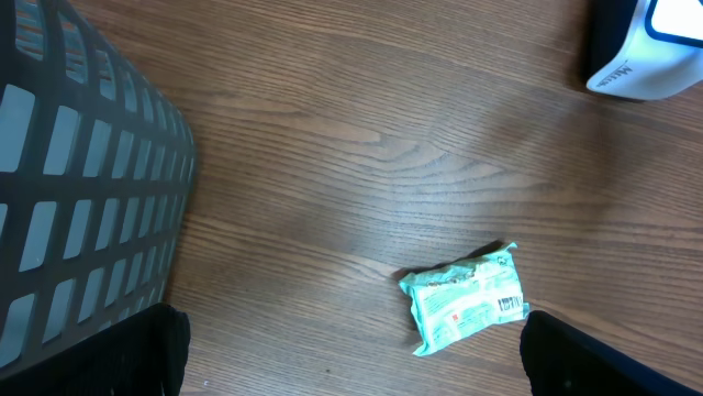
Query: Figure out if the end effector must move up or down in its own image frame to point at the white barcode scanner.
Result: Go up.
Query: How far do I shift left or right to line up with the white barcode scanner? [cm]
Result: 25.2 centimeters right.
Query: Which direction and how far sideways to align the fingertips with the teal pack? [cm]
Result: My estimate is 10.8 centimeters right.
